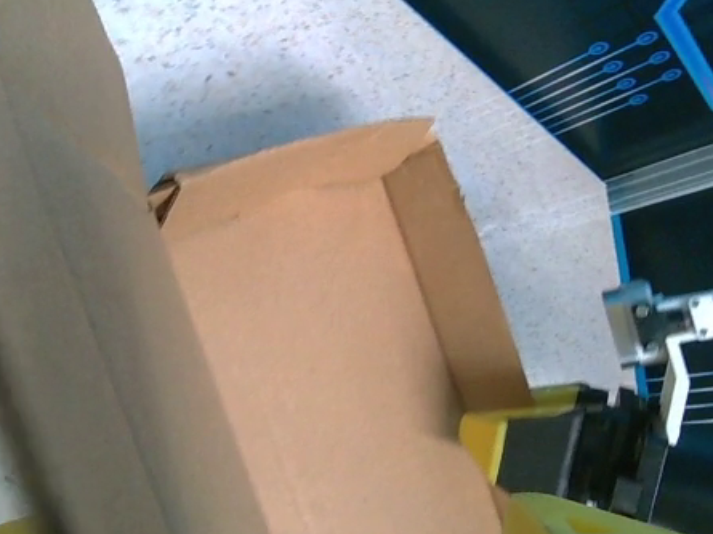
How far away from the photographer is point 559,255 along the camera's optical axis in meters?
0.654

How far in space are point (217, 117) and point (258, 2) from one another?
0.319ft

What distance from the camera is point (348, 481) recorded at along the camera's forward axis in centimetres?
31.4

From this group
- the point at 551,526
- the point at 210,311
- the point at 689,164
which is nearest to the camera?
the point at 551,526

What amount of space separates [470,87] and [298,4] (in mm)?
224

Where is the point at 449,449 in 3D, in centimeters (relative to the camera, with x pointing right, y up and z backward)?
(5.5, -10.8, -36.8)

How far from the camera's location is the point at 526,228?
1.991 ft

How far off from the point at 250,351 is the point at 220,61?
16.4 centimetres

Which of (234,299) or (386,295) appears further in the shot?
(386,295)

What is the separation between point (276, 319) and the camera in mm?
308

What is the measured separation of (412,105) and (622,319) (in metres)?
0.251

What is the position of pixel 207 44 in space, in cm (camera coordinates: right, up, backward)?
(-8.2, 12.1, -34.0)

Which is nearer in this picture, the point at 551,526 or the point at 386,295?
the point at 551,526

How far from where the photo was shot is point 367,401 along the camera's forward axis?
0.335m

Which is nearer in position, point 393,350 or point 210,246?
point 210,246

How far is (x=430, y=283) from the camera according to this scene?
379mm

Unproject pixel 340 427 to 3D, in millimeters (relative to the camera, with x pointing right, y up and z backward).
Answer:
(-8, -83, -318)

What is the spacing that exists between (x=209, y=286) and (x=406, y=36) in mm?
321

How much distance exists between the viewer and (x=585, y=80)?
673mm

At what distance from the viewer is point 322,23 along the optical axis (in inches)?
16.96

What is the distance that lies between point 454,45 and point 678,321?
0.395m

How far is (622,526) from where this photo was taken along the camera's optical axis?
78 mm

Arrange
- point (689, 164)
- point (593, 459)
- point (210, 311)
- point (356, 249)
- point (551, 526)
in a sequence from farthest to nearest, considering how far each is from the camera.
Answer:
point (689, 164) → point (356, 249) → point (593, 459) → point (210, 311) → point (551, 526)
